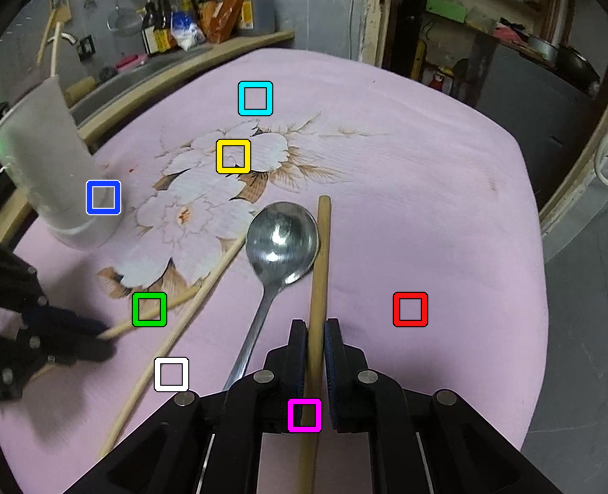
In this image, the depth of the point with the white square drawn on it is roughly 106 millimetres.
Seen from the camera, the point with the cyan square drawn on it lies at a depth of 253 millimetres.
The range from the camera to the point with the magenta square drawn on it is 94 millimetres.
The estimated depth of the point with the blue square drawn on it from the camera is 149 millimetres.
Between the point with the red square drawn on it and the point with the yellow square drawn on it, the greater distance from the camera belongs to the point with the yellow square drawn on it.
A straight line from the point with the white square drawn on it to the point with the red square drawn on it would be 127 millimetres long.
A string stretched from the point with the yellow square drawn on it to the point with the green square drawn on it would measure 129 millimetres.
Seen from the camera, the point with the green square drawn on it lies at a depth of 125 millimetres.
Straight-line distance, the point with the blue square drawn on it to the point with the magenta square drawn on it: 196 millimetres.
